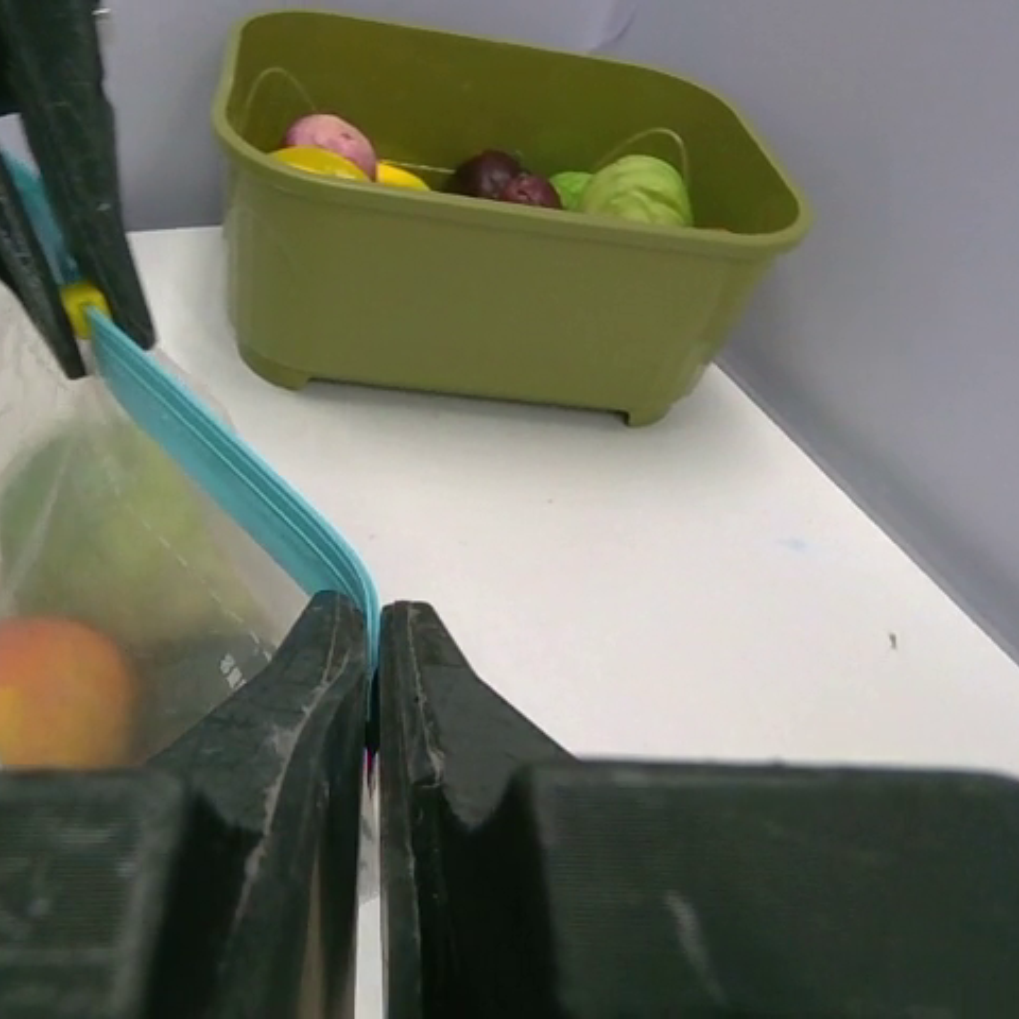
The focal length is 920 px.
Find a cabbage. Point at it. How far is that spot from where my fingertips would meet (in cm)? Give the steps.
Where the fingertips would meet: pixel (374, 618), depth ≈ 14.9 cm
Cabbage: pixel (637, 192), depth ≈ 64.0 cm
Ahead = object depth - fingertip depth = 64.0 - 14.9 = 49.1 cm
Right of the fingertips ≈ 17.6 cm
Down from the fingertips ≈ -23.8 cm
Straight-line distance = sqrt(ahead^2 + right^2 + down^2) = sqrt(49.1^2 + 17.6^2 + (-23.8)^2) = 57.3 cm
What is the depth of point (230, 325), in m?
0.67
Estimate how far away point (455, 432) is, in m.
0.63
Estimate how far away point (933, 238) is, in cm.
60.5
